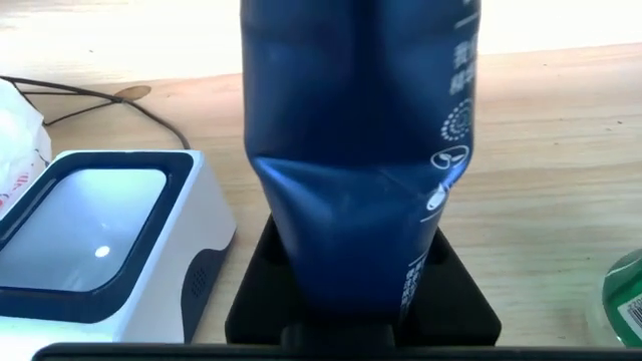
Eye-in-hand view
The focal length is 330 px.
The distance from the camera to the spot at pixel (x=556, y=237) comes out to 20.1 cm.
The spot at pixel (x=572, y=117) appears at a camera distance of 29.0 cm.
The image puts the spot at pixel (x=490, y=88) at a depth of 34.0 cm.
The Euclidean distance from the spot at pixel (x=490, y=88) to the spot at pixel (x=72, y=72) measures 52.4 cm.
